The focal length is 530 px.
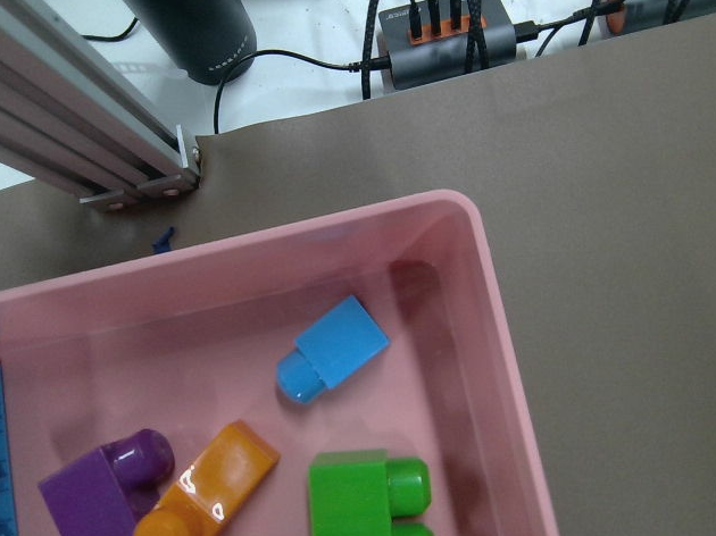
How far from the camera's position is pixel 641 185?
0.293 metres

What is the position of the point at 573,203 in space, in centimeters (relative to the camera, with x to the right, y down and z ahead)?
(12.1, -3.6, 29.5)

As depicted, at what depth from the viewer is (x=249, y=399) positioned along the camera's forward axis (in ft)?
0.968

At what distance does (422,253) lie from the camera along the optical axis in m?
0.280

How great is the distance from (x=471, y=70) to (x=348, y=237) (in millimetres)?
200

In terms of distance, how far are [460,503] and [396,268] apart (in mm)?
129

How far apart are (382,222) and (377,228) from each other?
10 millimetres

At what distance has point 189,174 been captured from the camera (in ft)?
0.984

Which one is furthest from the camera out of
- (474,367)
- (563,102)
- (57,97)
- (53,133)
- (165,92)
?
(165,92)

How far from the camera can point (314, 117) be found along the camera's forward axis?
317 mm

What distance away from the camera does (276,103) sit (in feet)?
1.427

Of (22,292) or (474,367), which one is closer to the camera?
(22,292)

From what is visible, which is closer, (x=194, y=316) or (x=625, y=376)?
(x=625, y=376)

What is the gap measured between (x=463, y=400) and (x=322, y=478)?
8.6 centimetres

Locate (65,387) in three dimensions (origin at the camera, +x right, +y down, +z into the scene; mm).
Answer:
(-170, 70, 306)

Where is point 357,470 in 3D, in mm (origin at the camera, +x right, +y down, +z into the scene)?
(0, 96, 248)

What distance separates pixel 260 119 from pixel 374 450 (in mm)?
282

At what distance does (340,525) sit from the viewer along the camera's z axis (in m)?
0.245

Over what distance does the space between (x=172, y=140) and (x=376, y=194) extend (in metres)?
0.118

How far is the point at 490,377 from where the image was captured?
221mm

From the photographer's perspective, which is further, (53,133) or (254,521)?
(254,521)

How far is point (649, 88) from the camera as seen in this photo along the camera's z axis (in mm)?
301

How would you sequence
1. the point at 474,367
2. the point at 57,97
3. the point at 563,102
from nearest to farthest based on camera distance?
1. the point at 57,97
2. the point at 474,367
3. the point at 563,102
